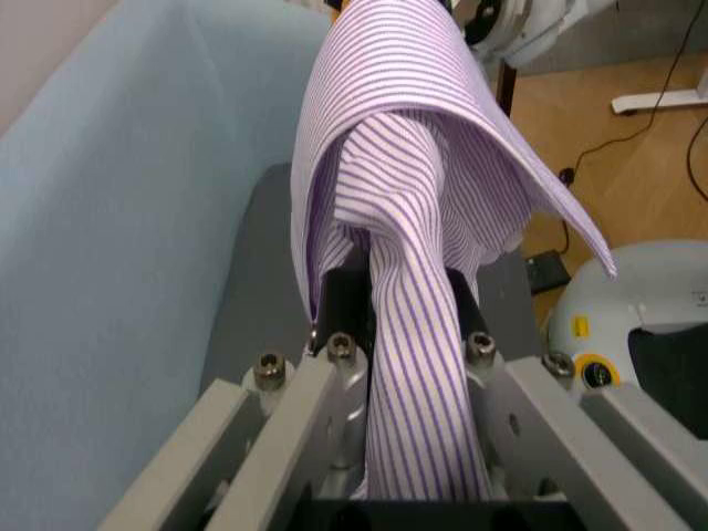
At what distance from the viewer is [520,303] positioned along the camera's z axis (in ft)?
2.06

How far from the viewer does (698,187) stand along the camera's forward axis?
1167 millimetres

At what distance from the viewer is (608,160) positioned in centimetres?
126.0

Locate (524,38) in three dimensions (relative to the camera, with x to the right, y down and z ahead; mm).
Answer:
(203, -200, 415)

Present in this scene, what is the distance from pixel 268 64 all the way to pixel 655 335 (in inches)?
34.66

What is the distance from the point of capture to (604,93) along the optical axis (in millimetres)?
1405

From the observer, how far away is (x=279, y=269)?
777 millimetres

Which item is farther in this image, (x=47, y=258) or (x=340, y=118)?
(x=47, y=258)

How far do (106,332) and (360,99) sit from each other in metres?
0.56

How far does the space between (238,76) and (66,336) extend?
0.49 meters

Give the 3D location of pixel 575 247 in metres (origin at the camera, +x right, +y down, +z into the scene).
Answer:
(0.706, -0.048, 1.116)

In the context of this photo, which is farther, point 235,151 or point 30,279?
point 235,151

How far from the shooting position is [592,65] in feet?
4.86

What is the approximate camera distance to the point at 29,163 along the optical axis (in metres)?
0.47

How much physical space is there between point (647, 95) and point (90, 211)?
1.79 m

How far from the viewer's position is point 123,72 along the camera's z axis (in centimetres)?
58.2
